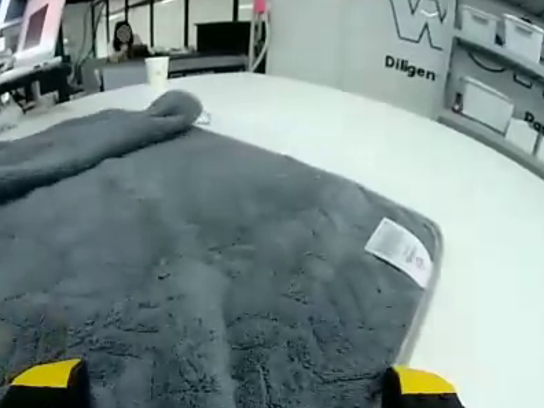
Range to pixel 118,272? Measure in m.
approx. 0.145 metres
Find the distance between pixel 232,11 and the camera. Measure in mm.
approx. 3315 millimetres
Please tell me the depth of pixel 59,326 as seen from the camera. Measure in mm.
approx. 107 millimetres
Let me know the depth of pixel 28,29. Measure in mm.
approx. 485 millimetres
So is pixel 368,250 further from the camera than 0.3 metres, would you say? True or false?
false
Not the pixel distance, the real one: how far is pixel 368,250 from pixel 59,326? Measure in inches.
approx. 7.5 inches
